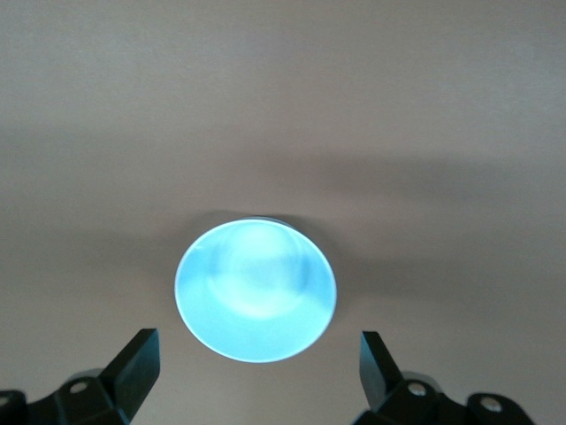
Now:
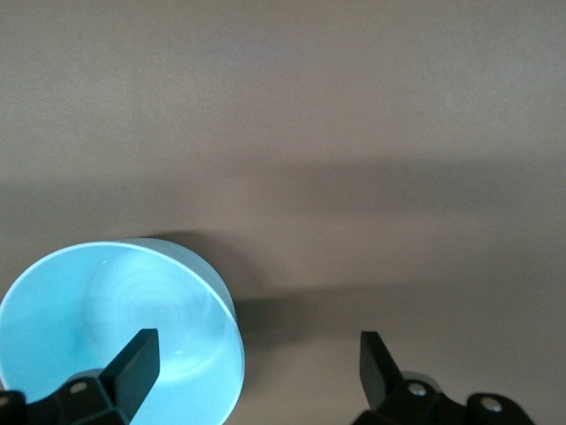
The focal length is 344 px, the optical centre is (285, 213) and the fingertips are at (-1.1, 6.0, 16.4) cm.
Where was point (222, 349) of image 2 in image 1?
[303, 297]
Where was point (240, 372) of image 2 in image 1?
[328, 311]
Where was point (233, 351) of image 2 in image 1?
[315, 299]
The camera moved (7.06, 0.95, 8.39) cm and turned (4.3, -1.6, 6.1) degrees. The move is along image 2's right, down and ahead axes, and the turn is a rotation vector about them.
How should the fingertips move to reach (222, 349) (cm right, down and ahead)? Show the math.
Same point in image 1: (303, 297)
Lens distortion: small
Without the rotation = (303, 297) rotated by (-4.3, 1.6, -6.1) degrees = (324, 322)
Shift in x = 324 - 222 = 102 px
Pixels from centre = 324 - 285 = 39 px
Depth = (focal length × move right - pixels from centre × move ahead) / shift = (344 × 7.06 - 39 × 8.39) / 102 = (2428.64 - 327.21) / 102 = 2101.43 / 102 = 20.6 cm
Right of the camera = (x - centre x) × depth / focal length = (222 - 285) × 20.6 / 344 = -3.8 cm
Down from the camera = (y - centre y) × depth / focal length = (349 - 213) × 20.6 / 344 = 8.1 cm
From the fingertips = (right, down, depth) - fingertips = (-3.8, 8.1, 20.6) - (-1.1, 6.0, 16.4) = (-2.7, 2.1, 4.2) cm
Between the fingers? no
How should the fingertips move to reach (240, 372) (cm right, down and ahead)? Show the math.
Same point in image 1: (328, 311)
Lens distortion: small
Without the rotation = (328, 311) rotated by (-4.3, 1.6, -6.1) degrees = (351, 334)
Shift in x = 351 - 240 = 111 px
Pixels from centre = 351 - 285 = 66 px
Depth = (focal length × move right - pixels from centre × move ahead) / shift = (344 × 7.06 - 66 × 8.39) / 111 = (2428.64 - 553.74) / 111 = 1874.9 / 111 = 16.9 cm
Right of the camera = (x - centre x) × depth / focal length = (240 - 285) × 16.9 / 344 = -2.2 cm
Down from the camera = (y - centre y) × depth / focal length = (372 - 213) × 16.9 / 344 = 7.8 cm
From the fingertips = (right, down, depth) - fingertips = (-2.2, 7.8, 16.9) - (-1.1, 6.0, 16.4) = (-1.1, 1.8, 0.5) cm
Between the fingers? no
